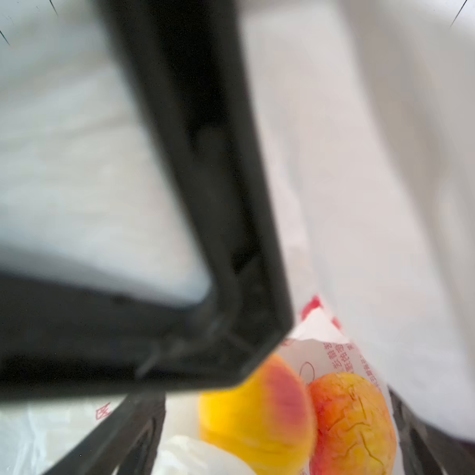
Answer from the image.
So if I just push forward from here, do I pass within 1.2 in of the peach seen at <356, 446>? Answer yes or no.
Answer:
no
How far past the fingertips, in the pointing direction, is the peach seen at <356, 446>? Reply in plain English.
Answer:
Looking down the gripper's axis, the fingertips are behind the peach seen at <356, 446> by 0.8 cm.
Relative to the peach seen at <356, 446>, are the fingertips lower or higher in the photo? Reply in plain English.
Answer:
In the photo, the fingertips appear higher than the peach seen at <356, 446>.
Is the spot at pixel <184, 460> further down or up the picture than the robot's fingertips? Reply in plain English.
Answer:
In the picture, the spot at pixel <184, 460> appears further down.
